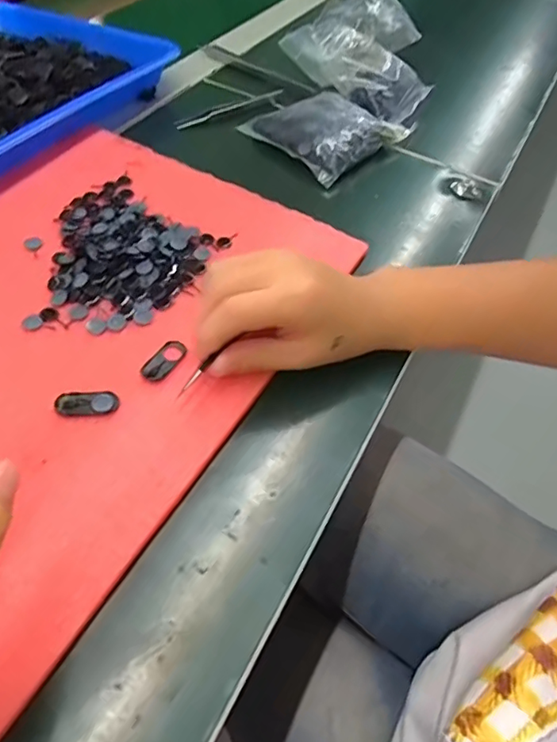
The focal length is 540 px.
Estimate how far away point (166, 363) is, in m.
0.295
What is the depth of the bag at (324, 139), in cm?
46.0
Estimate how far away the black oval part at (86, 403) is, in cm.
27.5
